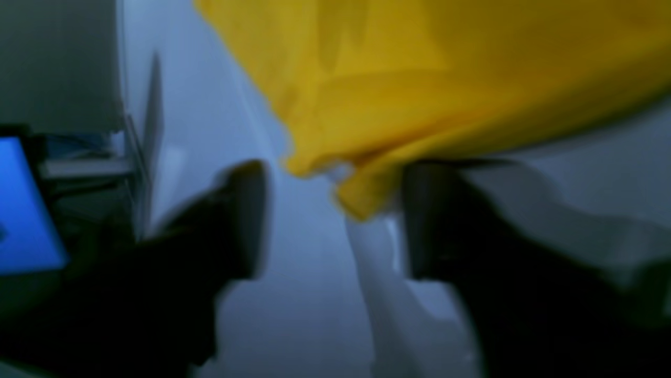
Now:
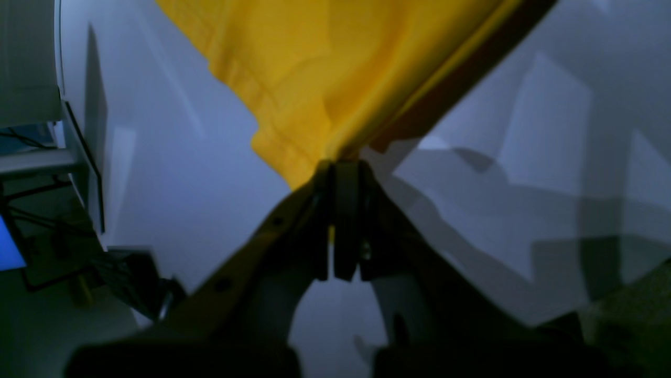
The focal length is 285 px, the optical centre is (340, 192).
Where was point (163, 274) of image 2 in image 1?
hidden
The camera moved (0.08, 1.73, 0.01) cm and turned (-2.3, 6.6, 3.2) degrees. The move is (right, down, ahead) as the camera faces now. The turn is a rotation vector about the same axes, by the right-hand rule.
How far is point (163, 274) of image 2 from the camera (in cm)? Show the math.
Same point in image 1: hidden, so can't triangulate
Depth by eye: about 47.4 cm
